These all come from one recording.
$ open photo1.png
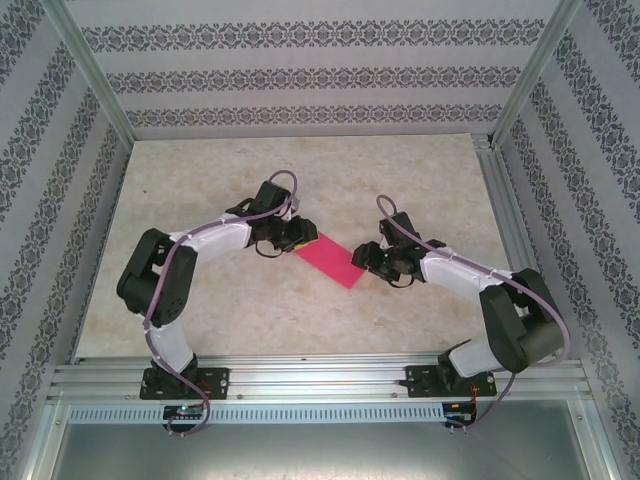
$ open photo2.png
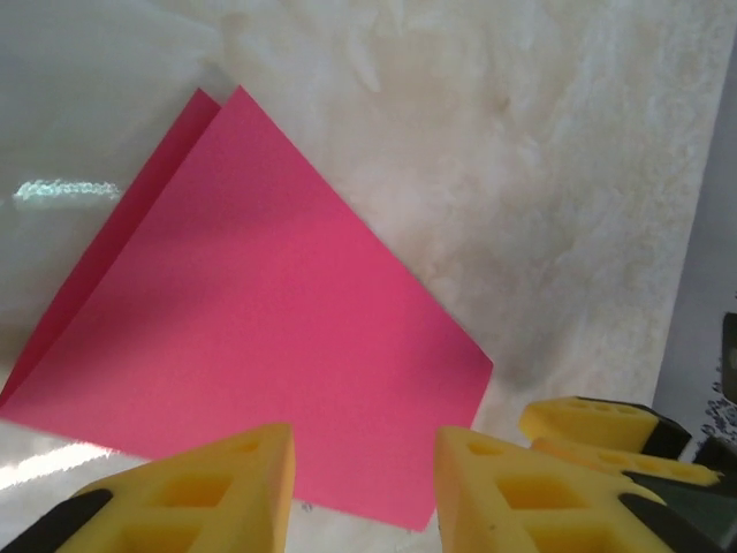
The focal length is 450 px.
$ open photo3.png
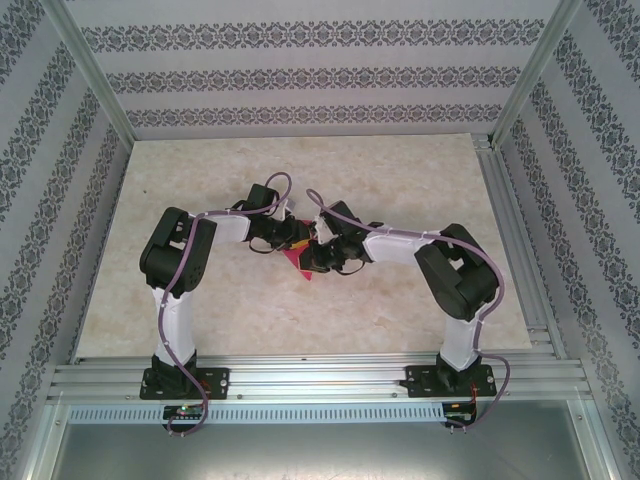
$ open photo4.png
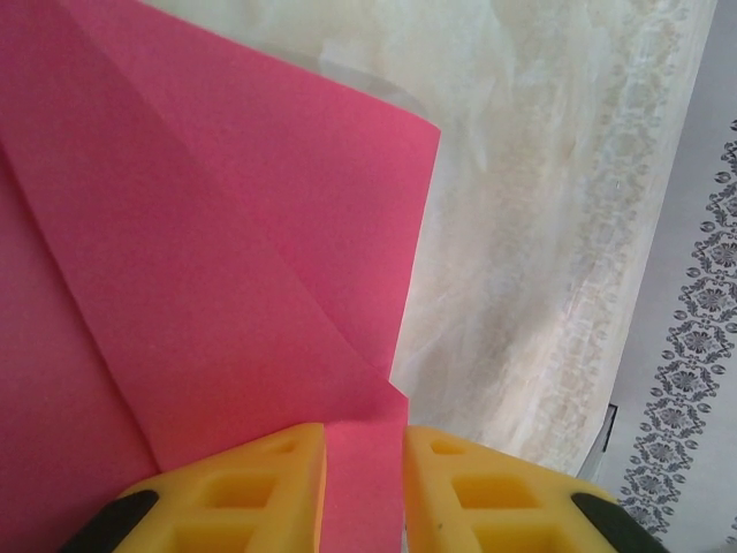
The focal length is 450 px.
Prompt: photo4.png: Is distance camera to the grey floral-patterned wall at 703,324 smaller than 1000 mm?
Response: Yes

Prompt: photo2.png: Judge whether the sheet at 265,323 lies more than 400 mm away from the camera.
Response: No

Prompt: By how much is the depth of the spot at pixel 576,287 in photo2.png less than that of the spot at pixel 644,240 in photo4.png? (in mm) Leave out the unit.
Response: 136

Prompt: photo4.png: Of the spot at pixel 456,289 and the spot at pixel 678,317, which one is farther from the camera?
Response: spot at pixel 678,317

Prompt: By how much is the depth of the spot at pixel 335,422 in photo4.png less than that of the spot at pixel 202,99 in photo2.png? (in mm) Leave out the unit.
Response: 25

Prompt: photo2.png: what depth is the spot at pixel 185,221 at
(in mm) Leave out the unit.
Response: 119

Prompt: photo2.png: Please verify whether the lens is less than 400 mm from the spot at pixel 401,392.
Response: Yes

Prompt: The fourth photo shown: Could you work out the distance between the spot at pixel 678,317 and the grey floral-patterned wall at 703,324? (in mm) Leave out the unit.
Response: 27

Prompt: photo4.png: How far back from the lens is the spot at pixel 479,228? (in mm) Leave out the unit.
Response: 139

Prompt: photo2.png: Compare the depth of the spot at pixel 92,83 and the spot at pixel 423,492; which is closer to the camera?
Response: spot at pixel 92,83

